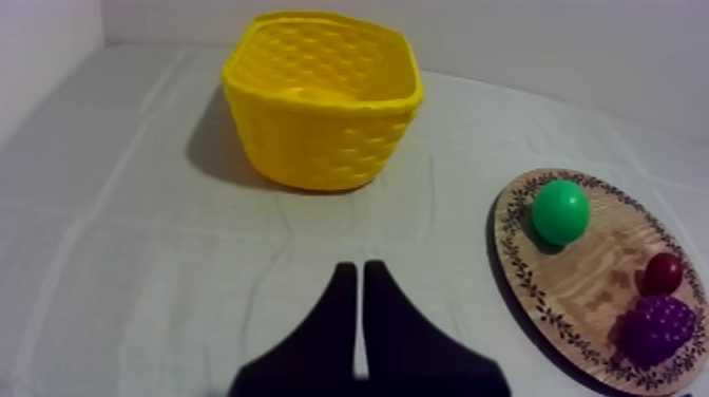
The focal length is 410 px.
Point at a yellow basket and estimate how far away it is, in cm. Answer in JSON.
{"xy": [323, 89], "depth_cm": 54.9}
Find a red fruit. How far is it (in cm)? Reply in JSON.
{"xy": [663, 270], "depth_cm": 35.4}
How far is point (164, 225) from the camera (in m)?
0.350
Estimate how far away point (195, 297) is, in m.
0.301
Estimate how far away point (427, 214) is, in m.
0.420
